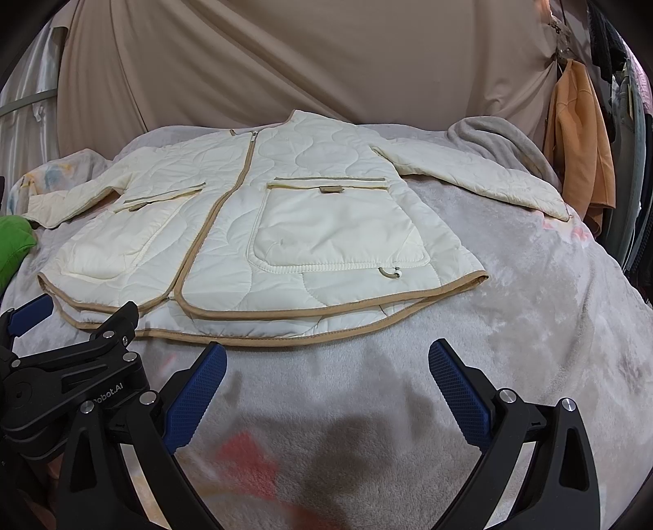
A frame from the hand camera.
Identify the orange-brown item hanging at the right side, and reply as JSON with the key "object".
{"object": "hanging garment"}
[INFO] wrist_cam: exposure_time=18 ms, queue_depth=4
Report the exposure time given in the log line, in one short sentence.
The exposure time is 18 ms.
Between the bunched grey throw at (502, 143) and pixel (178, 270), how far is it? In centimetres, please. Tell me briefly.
I'd say 71.3 cm.
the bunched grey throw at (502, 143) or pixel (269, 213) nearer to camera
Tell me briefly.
Pixel (269, 213).
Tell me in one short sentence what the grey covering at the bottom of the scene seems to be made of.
It seems to be made of a soft, plush fabric.
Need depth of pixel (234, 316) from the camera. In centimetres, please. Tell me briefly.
Pixel (234, 316) sits about 13.5 cm away.
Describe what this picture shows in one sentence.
A cream quilted jacket with tan trim lies spread out on a grey, fuzzy blanket, with black robot grippers in the foreground and clothes hanging at the right.
